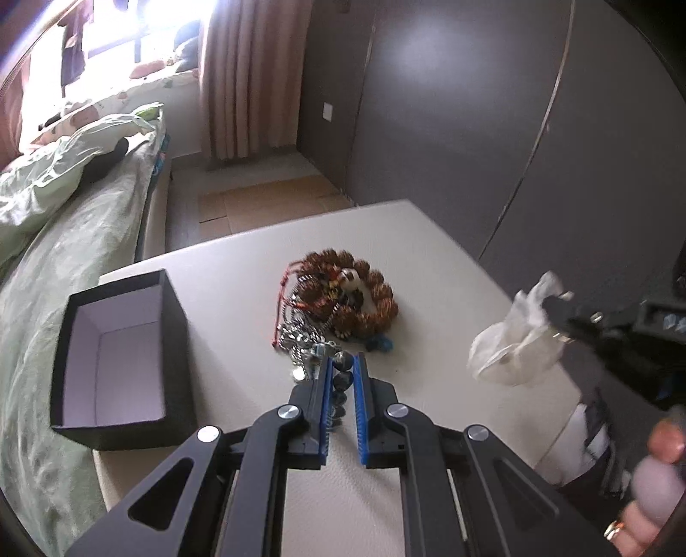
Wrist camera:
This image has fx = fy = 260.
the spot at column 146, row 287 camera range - 161 mm.
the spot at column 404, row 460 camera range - 64 mm.
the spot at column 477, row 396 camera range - 193 mm.
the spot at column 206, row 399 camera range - 165 mm.
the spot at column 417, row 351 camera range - 218 mm.
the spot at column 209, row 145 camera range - 1202 mm.
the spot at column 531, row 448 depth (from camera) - 157 mm.
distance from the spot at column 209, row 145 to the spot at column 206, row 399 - 1545 mm.
